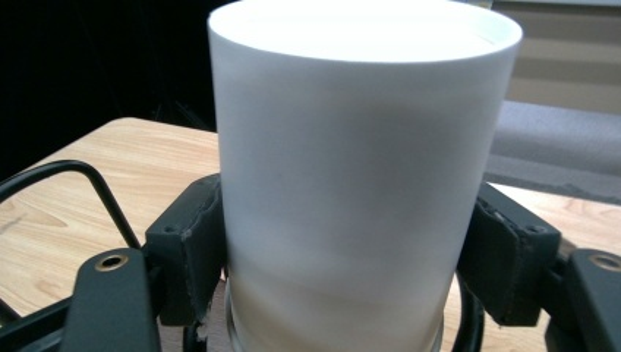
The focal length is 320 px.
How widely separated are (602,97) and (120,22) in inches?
70.16

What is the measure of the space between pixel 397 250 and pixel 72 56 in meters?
1.31

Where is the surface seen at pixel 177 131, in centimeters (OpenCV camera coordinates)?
(-18.0, -6.1, 43.4)

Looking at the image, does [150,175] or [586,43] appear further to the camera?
[586,43]

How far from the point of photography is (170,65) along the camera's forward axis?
1.30 m

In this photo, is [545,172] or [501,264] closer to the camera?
[501,264]

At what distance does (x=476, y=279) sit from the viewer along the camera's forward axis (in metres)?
0.08

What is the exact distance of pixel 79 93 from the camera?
3.545 feet

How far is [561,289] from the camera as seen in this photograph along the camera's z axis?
61 mm

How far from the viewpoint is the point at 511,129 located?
174.0 cm

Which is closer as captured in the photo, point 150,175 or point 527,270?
point 527,270

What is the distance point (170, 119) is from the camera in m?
1.41

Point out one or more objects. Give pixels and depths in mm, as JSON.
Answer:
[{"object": "top white cup", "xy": [352, 182], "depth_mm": 54}]

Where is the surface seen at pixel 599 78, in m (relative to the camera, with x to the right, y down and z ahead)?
(1.026, -0.343, 1.118)

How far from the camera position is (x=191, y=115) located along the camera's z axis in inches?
55.72

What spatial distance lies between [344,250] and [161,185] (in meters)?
0.33

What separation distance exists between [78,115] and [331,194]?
1.32 meters

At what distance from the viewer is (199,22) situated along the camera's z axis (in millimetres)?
1158
